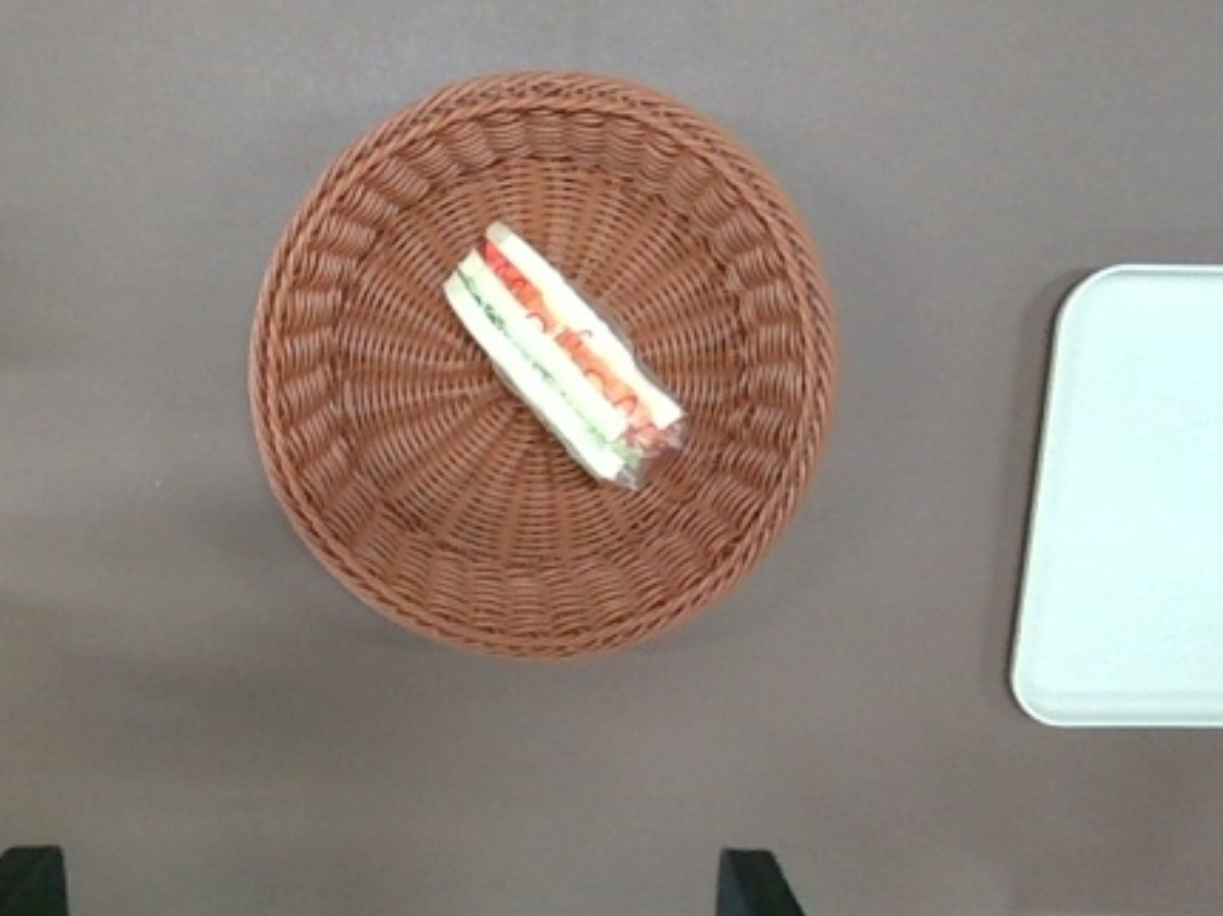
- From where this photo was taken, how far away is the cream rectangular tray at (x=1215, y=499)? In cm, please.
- 62.5 centimeters
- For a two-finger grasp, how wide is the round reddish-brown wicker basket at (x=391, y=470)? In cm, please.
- 29.3 centimeters
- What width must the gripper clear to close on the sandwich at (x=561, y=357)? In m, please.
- 0.053 meters
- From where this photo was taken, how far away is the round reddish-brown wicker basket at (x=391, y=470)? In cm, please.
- 61.1 centimeters
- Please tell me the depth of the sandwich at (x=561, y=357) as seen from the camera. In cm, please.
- 51.3 centimeters
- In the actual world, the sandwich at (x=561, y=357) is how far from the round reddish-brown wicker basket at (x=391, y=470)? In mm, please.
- 140 millimeters
